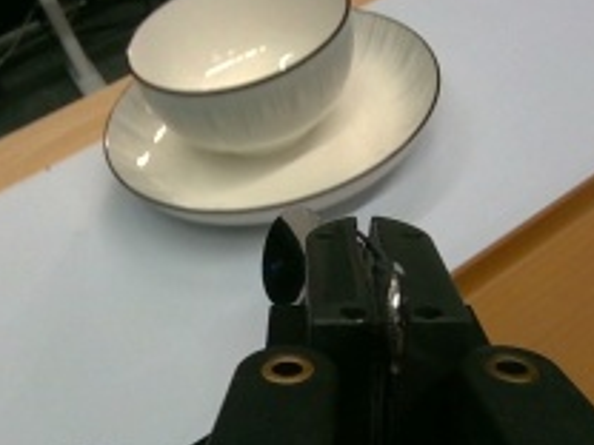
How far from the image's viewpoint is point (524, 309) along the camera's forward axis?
24.6 cm

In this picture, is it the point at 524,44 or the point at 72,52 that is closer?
the point at 524,44

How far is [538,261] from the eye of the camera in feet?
0.855

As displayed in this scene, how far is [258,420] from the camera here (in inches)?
2.57

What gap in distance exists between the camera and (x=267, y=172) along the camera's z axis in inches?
12.93

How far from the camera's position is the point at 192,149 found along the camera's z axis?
346 millimetres

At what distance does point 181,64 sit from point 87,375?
0.173m

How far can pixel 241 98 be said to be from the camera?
276 millimetres

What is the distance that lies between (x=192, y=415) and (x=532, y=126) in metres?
0.224

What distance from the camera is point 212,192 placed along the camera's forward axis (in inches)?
12.79

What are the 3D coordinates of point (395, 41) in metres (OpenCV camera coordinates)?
(0.057, -0.104, 0.360)

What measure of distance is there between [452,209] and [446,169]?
2.9 cm

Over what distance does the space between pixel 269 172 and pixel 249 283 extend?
6.8 centimetres

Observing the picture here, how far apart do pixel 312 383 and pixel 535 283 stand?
20.6 centimetres

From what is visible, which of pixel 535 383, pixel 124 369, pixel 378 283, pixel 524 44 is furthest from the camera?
pixel 524 44

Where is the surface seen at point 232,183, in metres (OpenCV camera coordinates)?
(-0.033, -0.020, 0.327)

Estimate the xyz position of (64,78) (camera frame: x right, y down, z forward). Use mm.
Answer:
(-653, -404, 1768)

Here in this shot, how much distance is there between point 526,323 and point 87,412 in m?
0.183

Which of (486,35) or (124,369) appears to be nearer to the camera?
(124,369)

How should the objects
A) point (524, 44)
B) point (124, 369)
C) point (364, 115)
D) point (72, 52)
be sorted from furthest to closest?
point (72, 52) → point (524, 44) → point (364, 115) → point (124, 369)

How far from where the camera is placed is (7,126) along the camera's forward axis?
1.647m

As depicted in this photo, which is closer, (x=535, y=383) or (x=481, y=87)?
(x=535, y=383)

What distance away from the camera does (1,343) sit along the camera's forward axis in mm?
293
